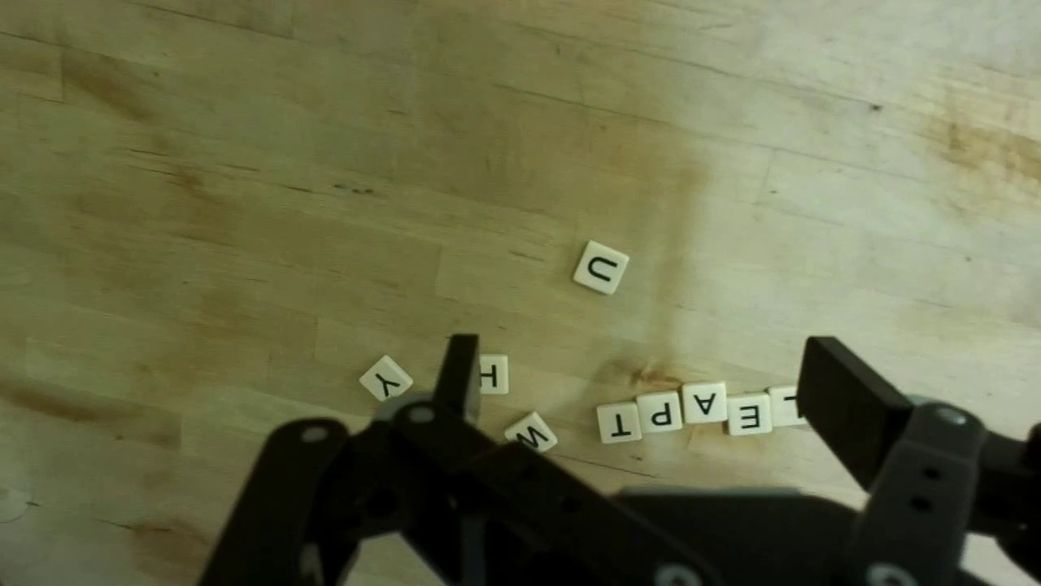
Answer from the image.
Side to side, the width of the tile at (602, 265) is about 1.9 centimeters.
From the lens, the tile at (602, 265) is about 25.3 centimeters away.
